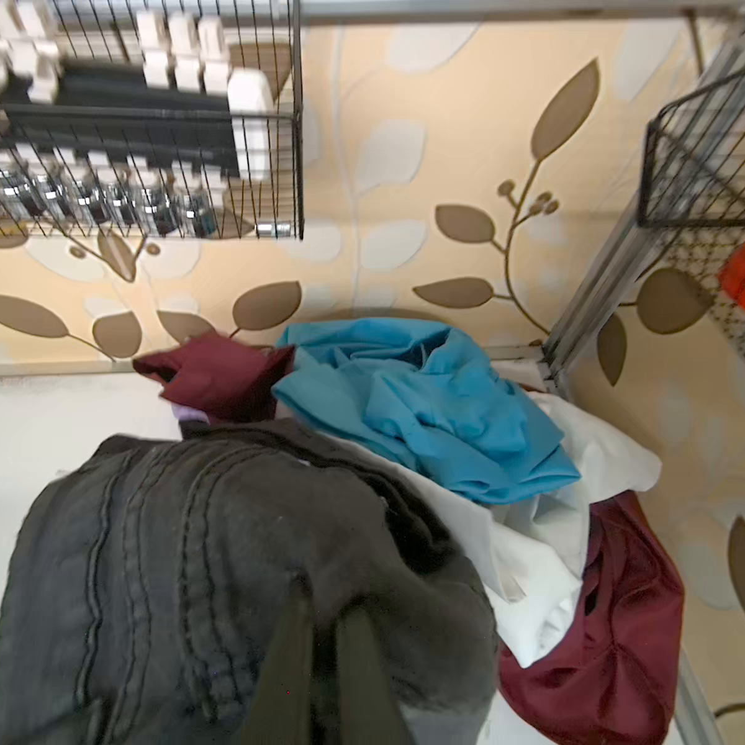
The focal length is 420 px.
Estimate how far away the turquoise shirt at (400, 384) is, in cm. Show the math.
Real size ≈ 35.0 cm
Edge pixels: (287, 331), (574, 467)
Size in the image = √((574 − 287)² + (467 − 331)²) = 318 px
Distance = focal length × real size ÷ size in the image = 420 × 35.0 ÷ 318 = 46.2 cm
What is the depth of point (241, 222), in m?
0.279
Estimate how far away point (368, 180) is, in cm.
43.3
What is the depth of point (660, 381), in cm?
47.1
